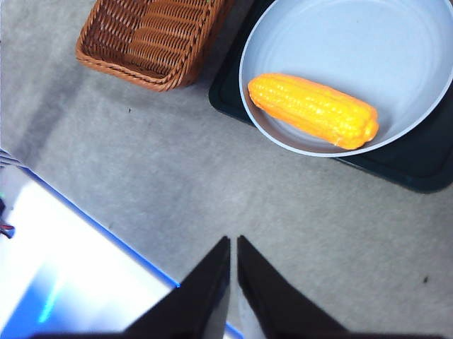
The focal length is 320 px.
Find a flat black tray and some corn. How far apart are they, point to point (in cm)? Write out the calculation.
Flat black tray: pixel (425, 159), depth ≈ 27.9 cm
Corn: pixel (313, 109), depth ≈ 28.6 cm
Difference across the image ≈ 10.5 cm
Depth difference = 28.6 - 27.9 = 0.7 cm
Straight-line distance = √(difference across the image² + depth difference²) = √(10.5² + 0.7²) = 10.5 cm
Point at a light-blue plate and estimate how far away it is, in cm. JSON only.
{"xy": [340, 36], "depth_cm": 33.5}
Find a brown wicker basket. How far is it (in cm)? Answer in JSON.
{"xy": [152, 36], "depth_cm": 44.7}
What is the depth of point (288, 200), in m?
0.323
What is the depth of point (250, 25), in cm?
39.0
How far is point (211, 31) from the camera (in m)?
0.362
